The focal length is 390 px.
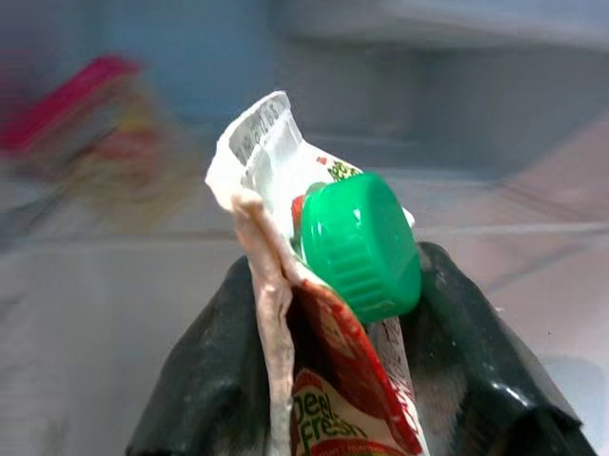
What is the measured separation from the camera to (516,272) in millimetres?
312

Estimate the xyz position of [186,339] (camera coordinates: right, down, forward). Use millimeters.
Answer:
(-20, 18, 63)

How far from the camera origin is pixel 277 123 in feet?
0.29

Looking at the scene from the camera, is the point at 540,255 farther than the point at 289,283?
Yes

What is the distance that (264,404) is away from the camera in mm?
63

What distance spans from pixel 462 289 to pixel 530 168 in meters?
0.28

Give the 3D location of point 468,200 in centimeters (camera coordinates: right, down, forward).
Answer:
(13.8, -2.3, 33.2)

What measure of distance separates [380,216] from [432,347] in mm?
25

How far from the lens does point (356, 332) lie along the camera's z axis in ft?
0.21

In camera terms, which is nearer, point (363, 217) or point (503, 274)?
point (363, 217)

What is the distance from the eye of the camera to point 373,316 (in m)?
0.07

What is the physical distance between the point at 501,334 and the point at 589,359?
0.877 ft

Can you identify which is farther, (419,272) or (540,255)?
(540,255)

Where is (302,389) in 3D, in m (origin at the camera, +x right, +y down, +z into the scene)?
(-0.001, 0.032, 0.077)

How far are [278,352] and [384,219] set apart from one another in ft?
0.10

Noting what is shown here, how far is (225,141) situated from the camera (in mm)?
68

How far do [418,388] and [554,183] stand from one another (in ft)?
0.86

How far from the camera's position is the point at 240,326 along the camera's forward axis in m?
0.06

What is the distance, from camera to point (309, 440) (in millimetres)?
76

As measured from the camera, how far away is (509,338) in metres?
0.06
